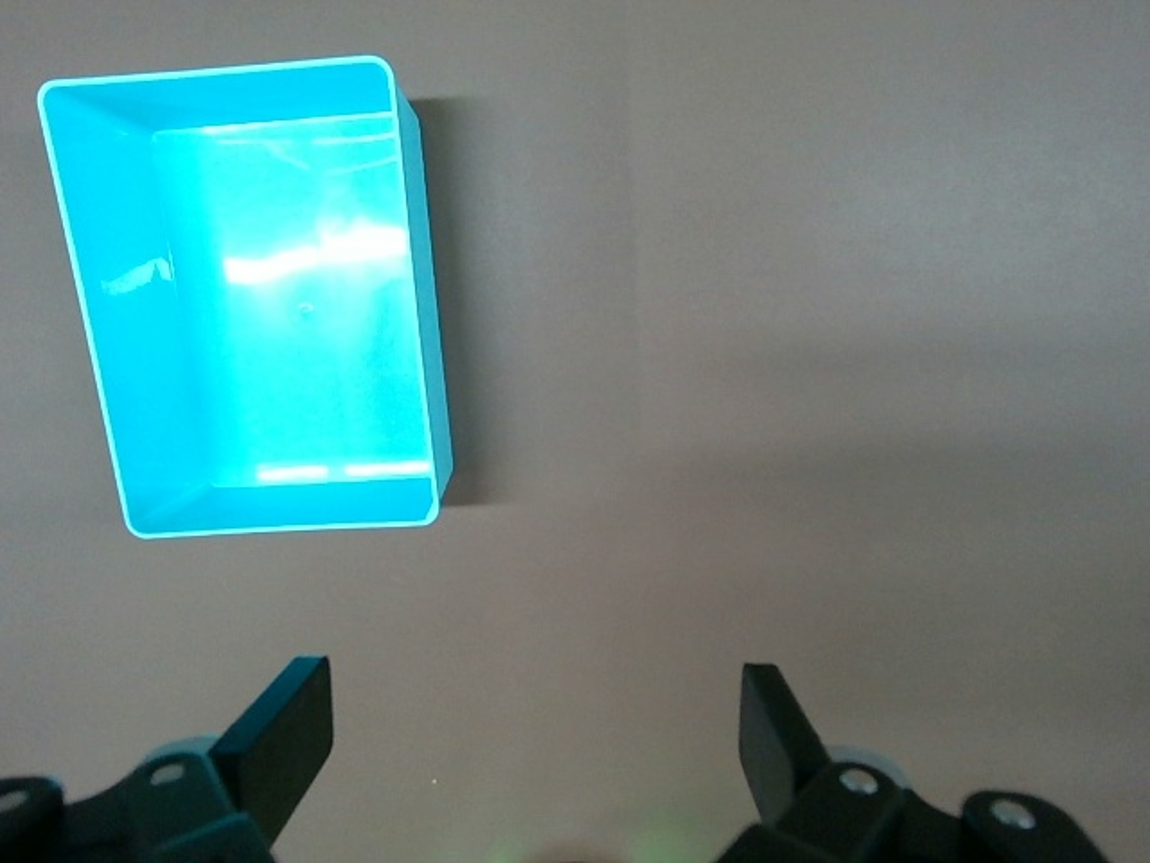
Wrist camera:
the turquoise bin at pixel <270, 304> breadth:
24.8 centimeters
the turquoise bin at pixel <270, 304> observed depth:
58.3 centimeters
